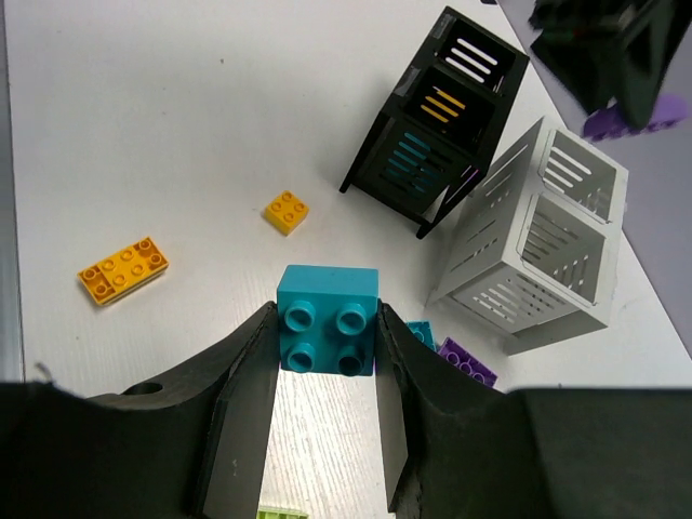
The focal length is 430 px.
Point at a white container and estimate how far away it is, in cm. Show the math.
Position in the image: (546, 251)
Opposite edges: (496, 329), (605, 154)
Apparent span = √((605 − 496)² + (329 − 154)²) = 206 px
Actual span ≈ 20.6 cm
Distance = focal length × actual span / apparent span = 430 × 20.6 / 206 = 43.0 cm
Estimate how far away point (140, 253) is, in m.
0.361
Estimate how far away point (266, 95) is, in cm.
49.2
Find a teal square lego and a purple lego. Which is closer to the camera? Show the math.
Teal square lego: at (328, 303), depth ≈ 13.0 cm
Purple lego: at (452, 348), depth ≈ 42.3 cm
Compare the depths: 13.0 < 42.3
Closer to the camera: teal square lego
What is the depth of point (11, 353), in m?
0.322
